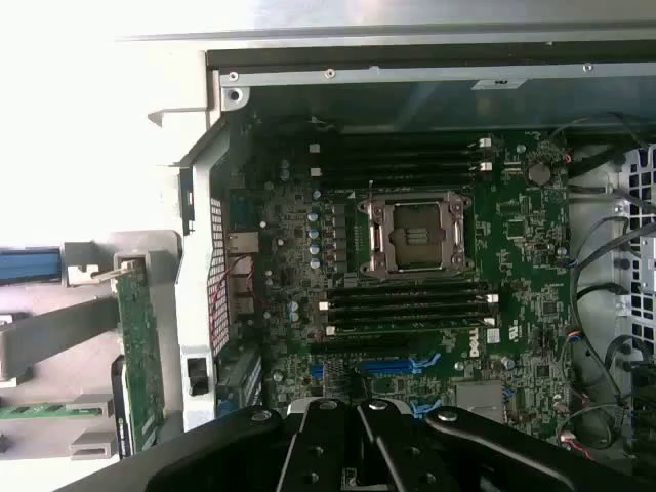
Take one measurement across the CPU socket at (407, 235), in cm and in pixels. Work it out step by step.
Actual size ≈ 8.2 cm
Edge pixels: (370, 237), (462, 234)
Size in the image = √((462 - 370)² + (237 - 234)²) = 92 px
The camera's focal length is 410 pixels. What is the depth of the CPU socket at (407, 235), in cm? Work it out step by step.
Depth = focal length × actual size / size in the image = 410 × 8.2 / 92 = 36.5 cm
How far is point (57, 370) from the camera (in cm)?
36.9
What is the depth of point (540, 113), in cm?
31.6
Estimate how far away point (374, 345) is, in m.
0.360
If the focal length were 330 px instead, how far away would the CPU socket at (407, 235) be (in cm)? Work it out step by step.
Depth = focal length × actual size / size in the image = 330 × 8.2 / 92 = 29.4 cm
